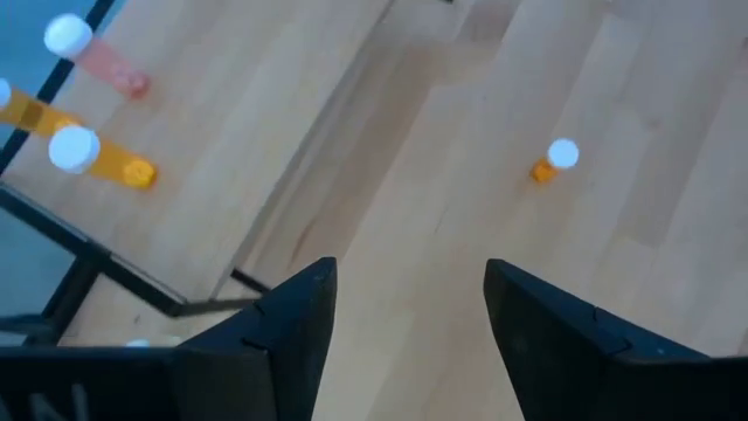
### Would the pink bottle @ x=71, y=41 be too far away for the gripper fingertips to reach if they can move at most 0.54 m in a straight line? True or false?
False.

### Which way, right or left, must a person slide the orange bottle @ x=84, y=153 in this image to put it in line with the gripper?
Right.

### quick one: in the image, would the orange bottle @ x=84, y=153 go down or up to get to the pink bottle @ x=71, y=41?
Up.

